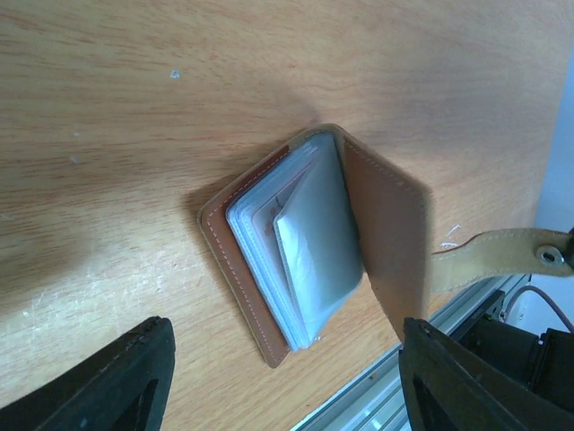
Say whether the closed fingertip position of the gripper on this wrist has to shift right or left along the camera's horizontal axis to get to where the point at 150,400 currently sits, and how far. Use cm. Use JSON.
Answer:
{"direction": "left", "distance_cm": 3.2}

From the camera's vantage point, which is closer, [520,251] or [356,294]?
[520,251]

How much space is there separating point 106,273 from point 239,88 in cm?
8.5

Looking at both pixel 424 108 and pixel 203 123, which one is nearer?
pixel 203 123

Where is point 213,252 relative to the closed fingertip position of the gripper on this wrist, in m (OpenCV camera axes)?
(-0.028, -0.018, 0.041)

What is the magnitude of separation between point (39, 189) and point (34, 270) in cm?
2.4

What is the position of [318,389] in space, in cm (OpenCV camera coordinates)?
(2.3, 11.6, 22.9)

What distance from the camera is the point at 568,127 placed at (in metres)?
0.567

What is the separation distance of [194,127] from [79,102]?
38 mm

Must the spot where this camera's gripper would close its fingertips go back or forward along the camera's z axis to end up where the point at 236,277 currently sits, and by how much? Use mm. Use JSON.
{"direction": "forward", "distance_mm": 46}

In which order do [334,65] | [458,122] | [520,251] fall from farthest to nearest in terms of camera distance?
1. [458,122]
2. [334,65]
3. [520,251]

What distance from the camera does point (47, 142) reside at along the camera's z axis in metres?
0.100

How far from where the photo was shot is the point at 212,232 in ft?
0.420

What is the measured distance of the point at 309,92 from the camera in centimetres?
16.7

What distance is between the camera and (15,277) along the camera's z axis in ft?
0.332

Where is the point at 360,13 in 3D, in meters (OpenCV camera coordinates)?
(0.040, -0.104, 0.181)

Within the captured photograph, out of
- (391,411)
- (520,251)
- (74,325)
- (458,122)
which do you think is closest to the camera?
(74,325)

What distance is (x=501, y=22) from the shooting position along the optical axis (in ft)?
1.027

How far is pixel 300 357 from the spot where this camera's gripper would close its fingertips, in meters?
0.124

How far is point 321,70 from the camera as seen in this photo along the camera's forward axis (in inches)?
6.67

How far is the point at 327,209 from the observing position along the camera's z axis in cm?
15.7

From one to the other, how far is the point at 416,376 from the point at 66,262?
4.16 inches

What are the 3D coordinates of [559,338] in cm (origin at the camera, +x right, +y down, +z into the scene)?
(30.0, 13.7, 38.0)

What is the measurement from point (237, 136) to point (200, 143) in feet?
0.057

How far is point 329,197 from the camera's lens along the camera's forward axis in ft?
0.521

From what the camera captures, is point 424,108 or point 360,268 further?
point 424,108

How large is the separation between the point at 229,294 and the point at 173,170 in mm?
63
